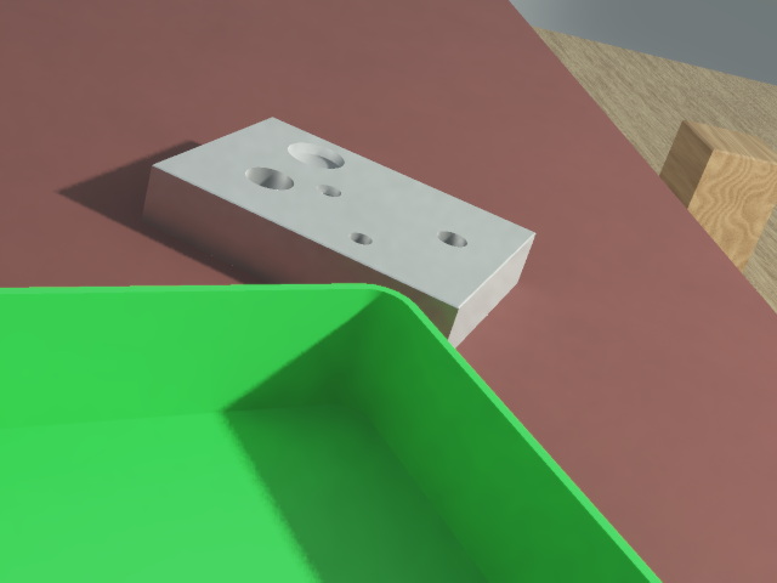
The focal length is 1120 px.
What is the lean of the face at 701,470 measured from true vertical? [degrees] 90
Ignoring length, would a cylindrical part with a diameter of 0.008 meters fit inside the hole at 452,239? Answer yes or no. Yes.
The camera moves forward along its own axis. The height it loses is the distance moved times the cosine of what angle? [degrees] 63
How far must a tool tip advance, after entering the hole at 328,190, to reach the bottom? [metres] 0.004
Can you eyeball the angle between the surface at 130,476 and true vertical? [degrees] 90
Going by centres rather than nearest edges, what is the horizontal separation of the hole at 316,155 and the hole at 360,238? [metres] 0.074
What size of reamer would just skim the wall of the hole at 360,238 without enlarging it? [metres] 0.009
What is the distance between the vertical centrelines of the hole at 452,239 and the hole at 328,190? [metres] 0.054
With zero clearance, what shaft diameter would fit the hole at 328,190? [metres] 0.010
